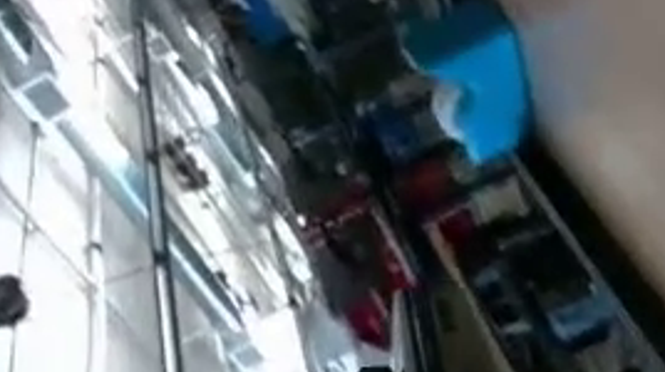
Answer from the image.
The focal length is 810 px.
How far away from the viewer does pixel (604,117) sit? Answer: 42.9 cm.
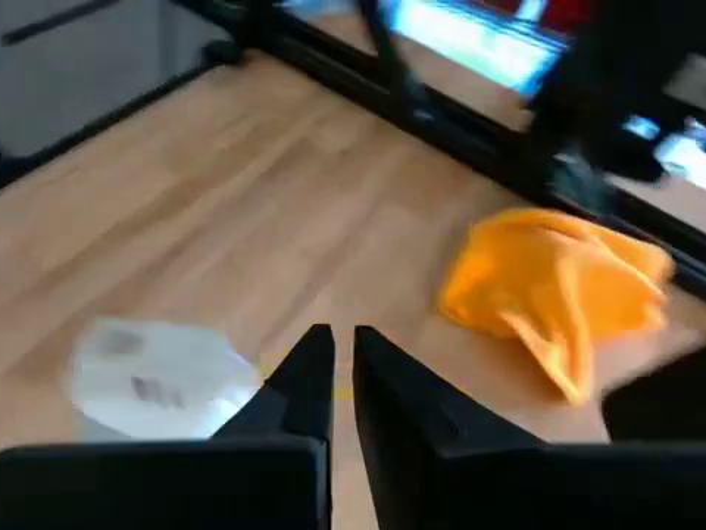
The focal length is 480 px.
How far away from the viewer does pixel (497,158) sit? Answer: 53.4 cm.
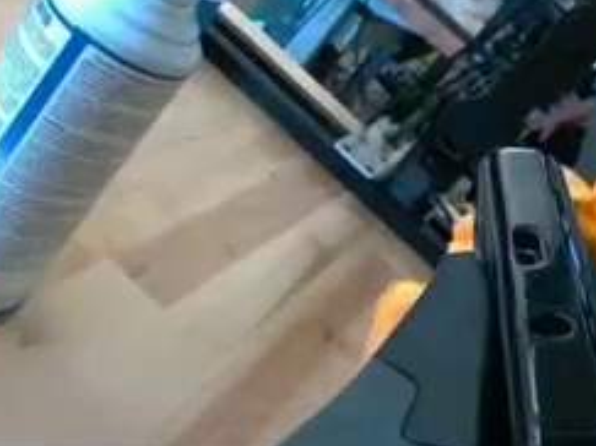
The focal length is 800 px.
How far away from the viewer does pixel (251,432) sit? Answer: 45.1 cm.
